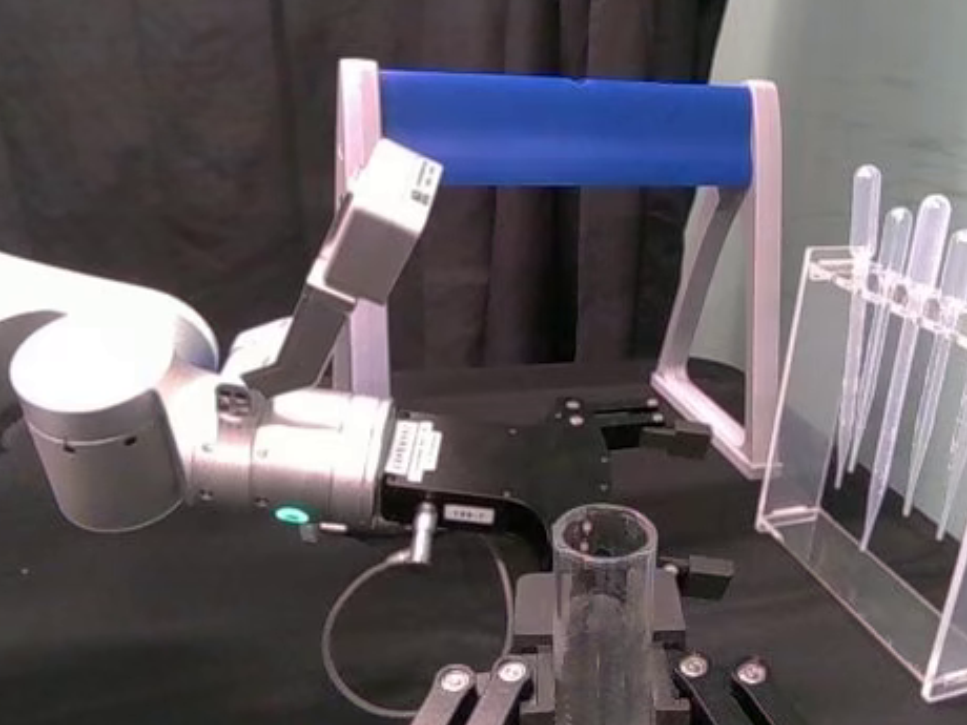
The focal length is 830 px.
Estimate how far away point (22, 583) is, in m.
0.454
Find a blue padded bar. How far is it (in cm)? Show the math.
Position in the image: (499, 127)
Edge pixels: (564, 186), (568, 79)
Size in the image = √((568 - 564)² + (186 - 79)²) = 107 px
Actual size ≈ 6.8 cm
Distance from the camera = focal length × actual size / size in the image = 830 × 6.8 / 107 = 52.7 cm
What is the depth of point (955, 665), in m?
0.405
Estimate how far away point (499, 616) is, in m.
0.449
